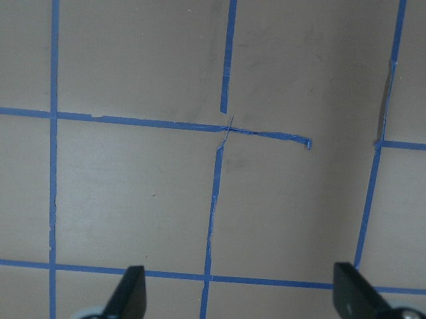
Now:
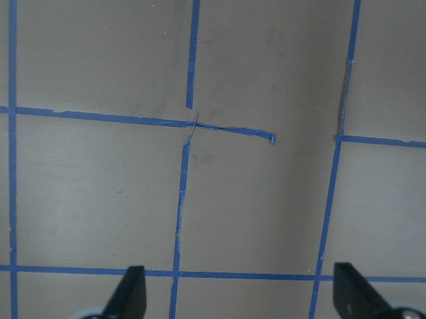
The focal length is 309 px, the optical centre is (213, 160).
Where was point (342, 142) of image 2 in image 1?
[382, 148]
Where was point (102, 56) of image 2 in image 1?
[138, 61]
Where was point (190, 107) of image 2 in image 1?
[225, 112]
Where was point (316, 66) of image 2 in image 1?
[356, 69]
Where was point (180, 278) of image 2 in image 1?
[210, 282]
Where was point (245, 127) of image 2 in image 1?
[280, 132]
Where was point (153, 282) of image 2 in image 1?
[185, 285]
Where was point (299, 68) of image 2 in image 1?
[338, 71]
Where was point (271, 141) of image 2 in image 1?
[307, 146]
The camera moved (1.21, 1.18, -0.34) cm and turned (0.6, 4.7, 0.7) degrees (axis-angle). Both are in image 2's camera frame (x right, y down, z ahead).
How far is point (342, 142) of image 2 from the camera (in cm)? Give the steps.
Match in image 1: (382, 148)
Lens distortion: small
Corrected for the turn = (382, 148) rotated by (-0.6, -4.7, -0.7) degrees = (350, 150)
Parallax in x = 350 - 342 = 8 px, too small to triangulate
Depth: about 48.8 cm
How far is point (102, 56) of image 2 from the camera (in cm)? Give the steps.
Match in image 1: (138, 61)
Lens distortion: small
Corrected for the turn = (138, 61) rotated by (-0.6, -4.7, -0.7) degrees = (110, 63)
Parallax in x = 110 - 102 = 8 px, too small to triangulate
Depth: about 43.2 cm
